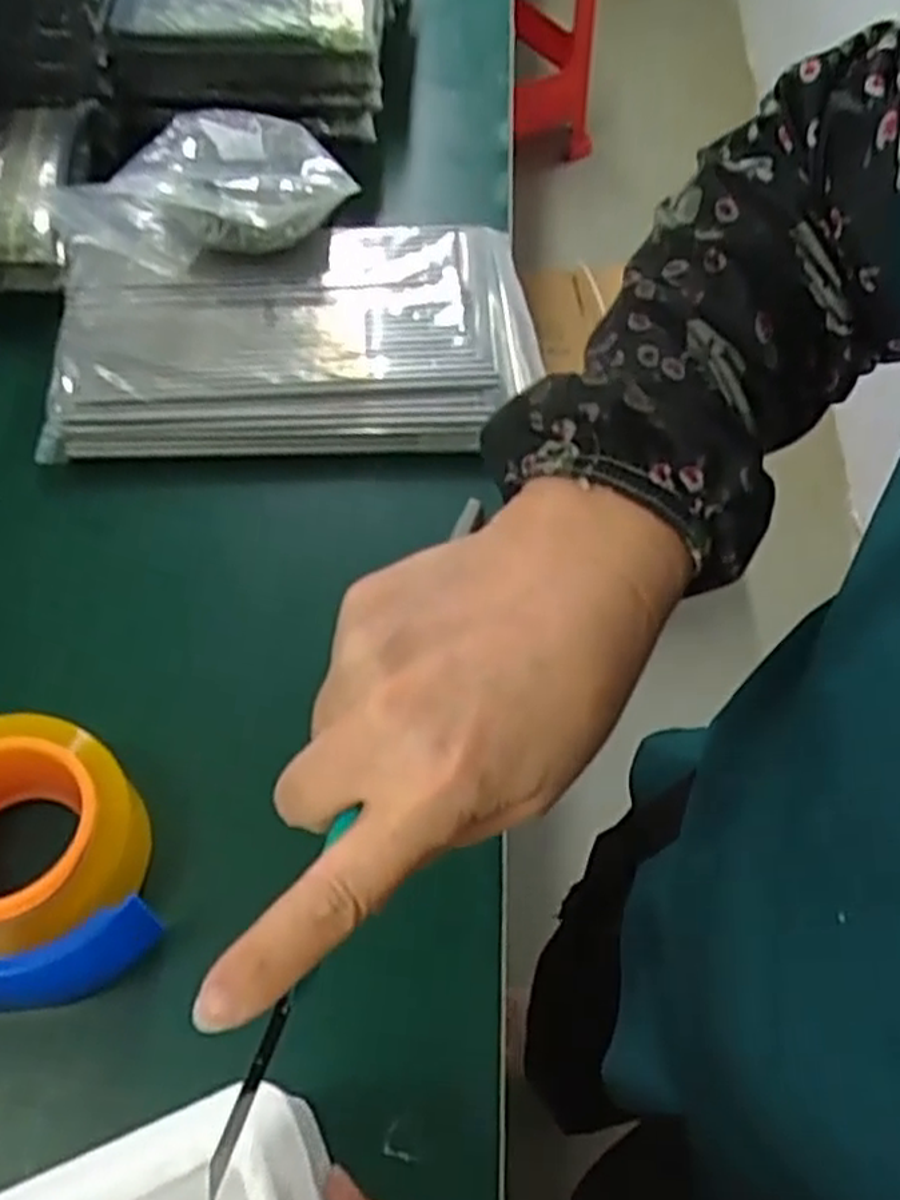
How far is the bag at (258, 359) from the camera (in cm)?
58.1
